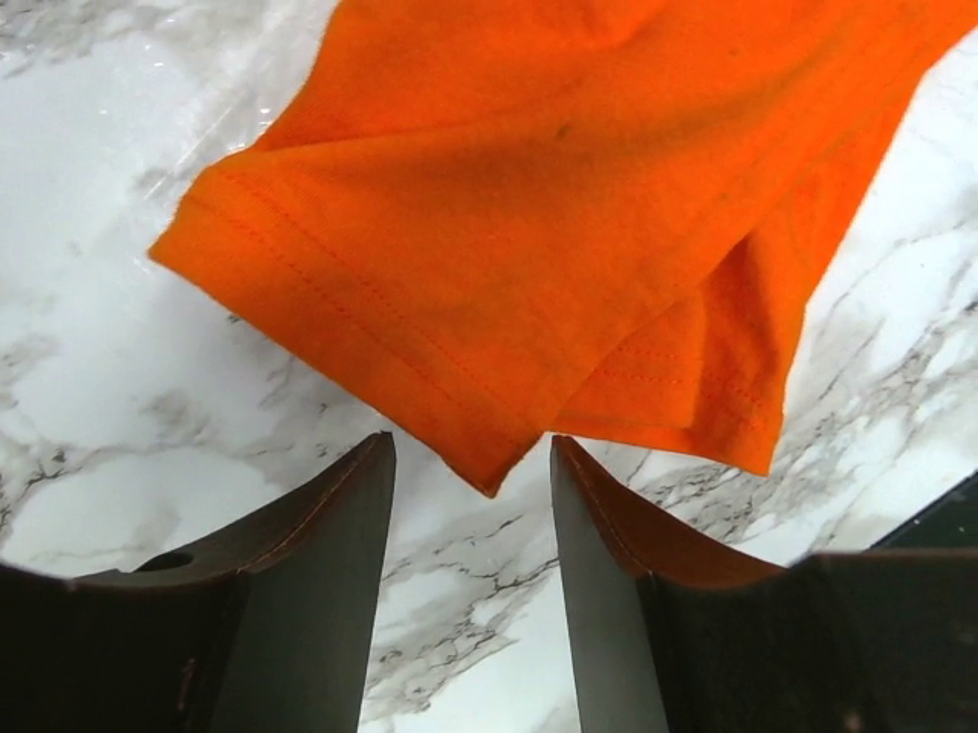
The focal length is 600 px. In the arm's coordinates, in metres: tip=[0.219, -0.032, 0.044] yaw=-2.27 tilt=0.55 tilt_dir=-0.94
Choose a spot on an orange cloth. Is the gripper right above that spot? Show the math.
Orange cloth: pixel (524, 220)
Spot straight below the gripper: (467, 449)
Gap right in the image ~ 0.013 m
Gap up in the image ~ 0.056 m
Image right, in the arm's axes = (cos(yaw), sin(yaw)) = (cos(-2.27), sin(-2.27)) = (-0.644, -0.765)
Image up, in the arm's axes = (-sin(yaw), cos(yaw)) = (0.765, -0.644)
Move = gap right * image right + gap up * image up = 0.013 * (-0.644, -0.765) + 0.056 * (0.765, -0.644) = (0.034, -0.046) m
Goal = tip + move = (0.219, -0.032) + (0.034, -0.046) = (0.253, -0.078) m
Distance to move = sqrt(0.034**2 + (-0.046)**2) = 0.057 m
Lined up (within 0.02 m)? 0.057 >= 0.02, so no
